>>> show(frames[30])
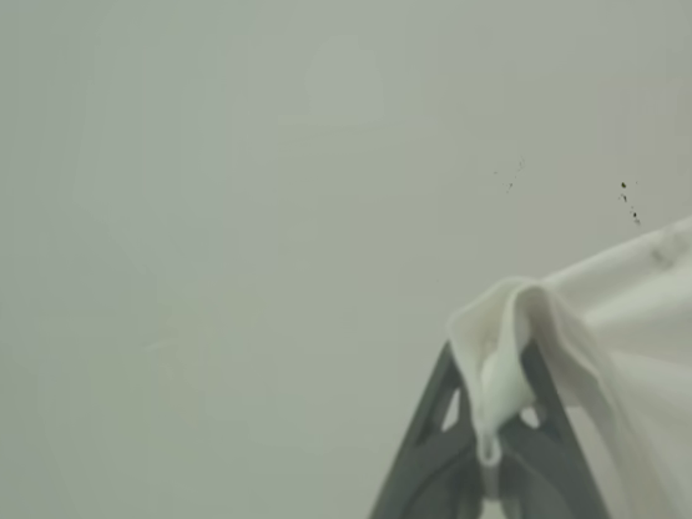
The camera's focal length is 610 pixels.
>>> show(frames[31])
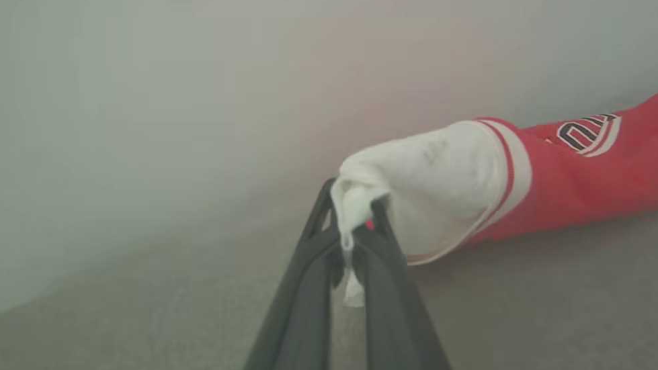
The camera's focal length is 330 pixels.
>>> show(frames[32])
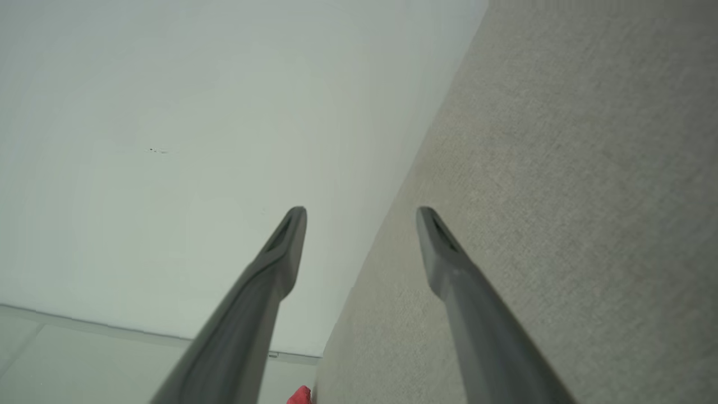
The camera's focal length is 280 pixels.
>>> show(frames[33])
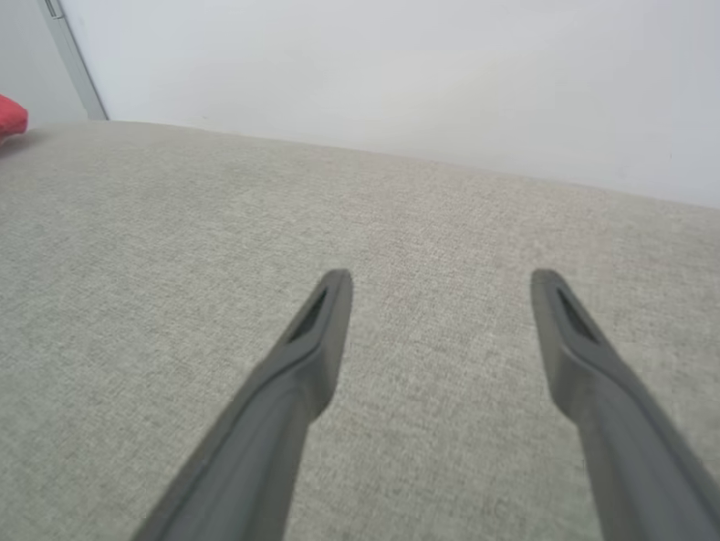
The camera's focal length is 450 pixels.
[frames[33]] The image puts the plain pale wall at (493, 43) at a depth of 44.7 centimeters.
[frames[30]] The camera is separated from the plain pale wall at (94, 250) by 51.4 centimeters.
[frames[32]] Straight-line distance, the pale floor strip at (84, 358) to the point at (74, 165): 71.6 centimeters.
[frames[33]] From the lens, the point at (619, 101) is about 40.5 centimeters away.
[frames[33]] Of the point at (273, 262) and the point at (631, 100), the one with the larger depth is the point at (631, 100).
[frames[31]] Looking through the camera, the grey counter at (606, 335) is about 15.6 centimeters away.
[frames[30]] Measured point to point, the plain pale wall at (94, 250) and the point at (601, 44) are 41.3 centimeters apart.
